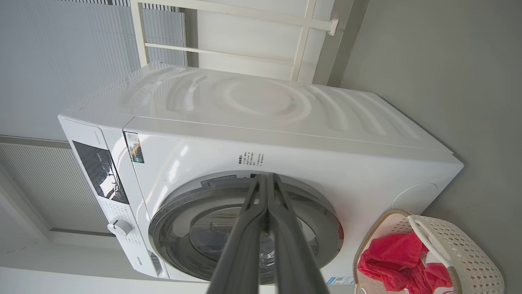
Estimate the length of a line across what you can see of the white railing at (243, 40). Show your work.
Real size ≈ 84.4 cm
Endpoints: (136, 40), (306, 40)
Size in the image = 306 - 136 = 170 px
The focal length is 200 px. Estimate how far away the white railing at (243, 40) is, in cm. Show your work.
Depth = focal length · real size / size in the image = 200 · 84.4 / 170 = 99.3 cm
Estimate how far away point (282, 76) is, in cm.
120.6
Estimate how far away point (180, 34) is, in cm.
107.3
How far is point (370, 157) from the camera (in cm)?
38.8
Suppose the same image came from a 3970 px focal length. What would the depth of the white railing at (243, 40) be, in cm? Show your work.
Depth = focal length · real size / size in the image = 3970 · 84.4 / 170 = 1971.0 cm
